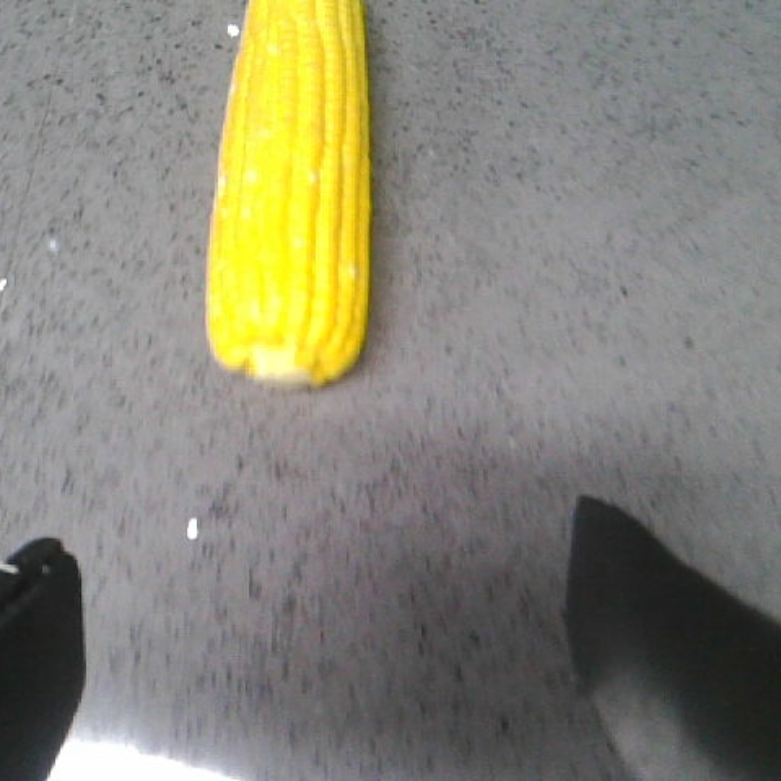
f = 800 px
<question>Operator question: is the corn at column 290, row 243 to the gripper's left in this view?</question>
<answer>yep</answer>
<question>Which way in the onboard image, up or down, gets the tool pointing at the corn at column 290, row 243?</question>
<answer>up</answer>
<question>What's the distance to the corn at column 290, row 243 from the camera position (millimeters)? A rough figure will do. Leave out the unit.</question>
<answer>237</answer>
